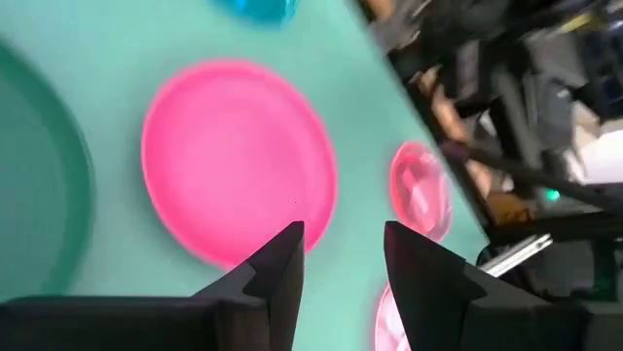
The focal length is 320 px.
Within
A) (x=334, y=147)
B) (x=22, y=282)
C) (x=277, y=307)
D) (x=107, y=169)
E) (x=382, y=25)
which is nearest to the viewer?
(x=277, y=307)

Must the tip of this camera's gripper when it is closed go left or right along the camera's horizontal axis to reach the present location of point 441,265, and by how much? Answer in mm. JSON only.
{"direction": "right", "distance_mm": 19}

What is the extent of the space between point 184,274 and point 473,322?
23.5cm

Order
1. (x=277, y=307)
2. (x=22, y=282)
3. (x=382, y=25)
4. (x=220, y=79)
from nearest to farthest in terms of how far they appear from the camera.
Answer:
(x=277, y=307)
(x=22, y=282)
(x=220, y=79)
(x=382, y=25)

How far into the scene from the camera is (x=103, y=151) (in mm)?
229

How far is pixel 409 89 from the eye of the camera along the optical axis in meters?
0.524

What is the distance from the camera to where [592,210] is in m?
0.509

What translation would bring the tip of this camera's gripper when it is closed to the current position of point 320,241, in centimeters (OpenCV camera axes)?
(-0.3, 4.9, 23.3)

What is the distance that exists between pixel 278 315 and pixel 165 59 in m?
0.276

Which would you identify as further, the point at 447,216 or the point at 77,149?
the point at 447,216

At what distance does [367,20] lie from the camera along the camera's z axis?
49.8 cm

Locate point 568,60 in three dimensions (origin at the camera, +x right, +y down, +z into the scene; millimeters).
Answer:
(760, -350, 929)

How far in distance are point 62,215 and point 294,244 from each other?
0.192 m

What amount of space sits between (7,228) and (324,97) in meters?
0.317

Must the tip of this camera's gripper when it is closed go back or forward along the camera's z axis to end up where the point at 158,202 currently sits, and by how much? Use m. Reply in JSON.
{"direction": "forward", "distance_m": 0.115}

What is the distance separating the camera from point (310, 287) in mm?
321

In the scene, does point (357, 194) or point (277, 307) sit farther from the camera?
point (357, 194)

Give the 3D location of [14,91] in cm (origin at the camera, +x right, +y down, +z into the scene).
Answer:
(-18.7, -5.4, 19.4)

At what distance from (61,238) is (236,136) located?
15.6 cm

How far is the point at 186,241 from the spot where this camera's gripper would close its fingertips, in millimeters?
164

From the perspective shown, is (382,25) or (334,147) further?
(382,25)

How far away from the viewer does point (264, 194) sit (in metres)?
0.308

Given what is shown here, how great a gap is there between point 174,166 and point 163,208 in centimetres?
4.1

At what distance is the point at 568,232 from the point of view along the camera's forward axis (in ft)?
1.698

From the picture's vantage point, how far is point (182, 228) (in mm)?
236

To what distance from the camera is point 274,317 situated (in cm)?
6.2

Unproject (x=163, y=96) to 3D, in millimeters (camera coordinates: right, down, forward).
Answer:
(-121, -66, 251)
